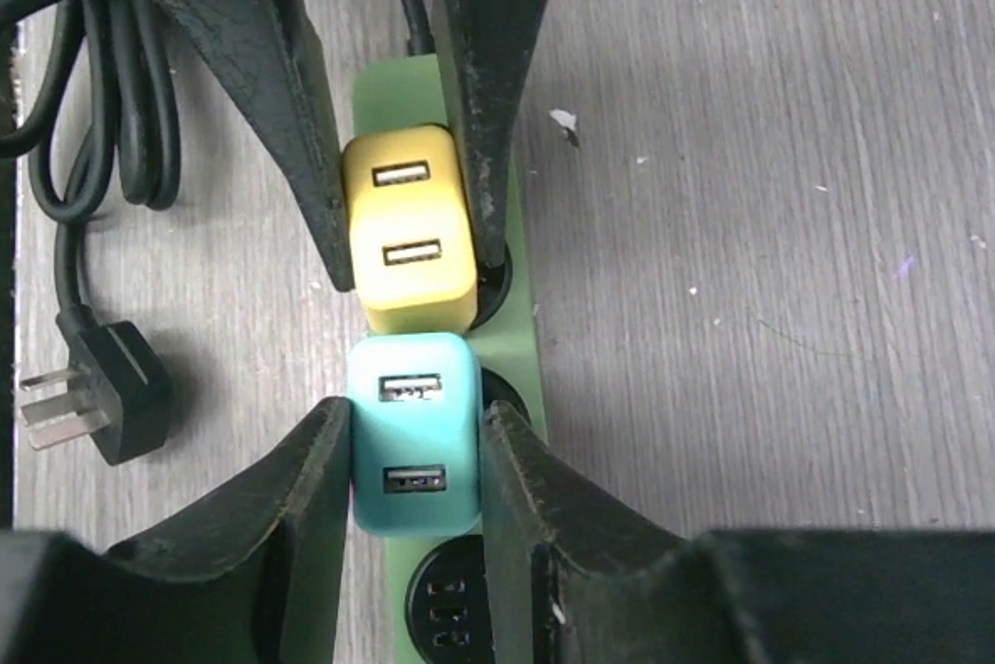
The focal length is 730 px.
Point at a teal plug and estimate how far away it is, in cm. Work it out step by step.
Position in the image: (412, 370)
Edge pixels: (415, 335), (415, 535)
Size in the image = 535 - 335 = 200 px
True size ≈ 3.9 cm
Depth = focal length · true size / size in the image = 730 · 3.9 / 200 = 14.2 cm
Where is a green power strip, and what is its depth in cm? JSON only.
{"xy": [397, 100], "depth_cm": 21.1}
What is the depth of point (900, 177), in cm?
22.3
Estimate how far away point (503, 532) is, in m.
0.080
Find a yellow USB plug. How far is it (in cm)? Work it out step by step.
Position in the image: (412, 244)
Edge pixels: (349, 241), (468, 226)
Size in the image = √((468 - 349)² + (241 - 226)²) = 120 px
True size ≈ 2.5 cm
Depth = focal length · true size / size in the image = 730 · 2.5 / 120 = 15.2 cm
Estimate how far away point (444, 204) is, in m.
0.155
